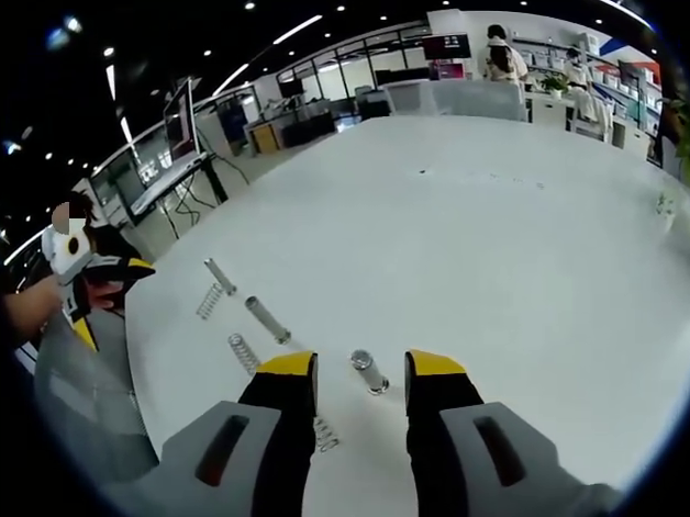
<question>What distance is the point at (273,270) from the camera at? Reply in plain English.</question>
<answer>The camera sees the point at (273,270) at a depth of 29.1 centimetres.</answer>
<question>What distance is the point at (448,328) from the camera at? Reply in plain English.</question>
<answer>The camera sees the point at (448,328) at a depth of 17.0 centimetres.</answer>
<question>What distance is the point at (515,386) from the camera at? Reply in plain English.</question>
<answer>The camera sees the point at (515,386) at a depth of 11.4 centimetres.</answer>
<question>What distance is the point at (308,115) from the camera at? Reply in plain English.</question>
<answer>The camera sees the point at (308,115) at a depth of 419.6 centimetres.</answer>
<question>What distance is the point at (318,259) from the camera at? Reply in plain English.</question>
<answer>The camera sees the point at (318,259) at a depth of 28.2 centimetres.</answer>
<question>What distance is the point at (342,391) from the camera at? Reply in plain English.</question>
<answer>The camera sees the point at (342,391) at a depth of 15.7 centimetres.</answer>
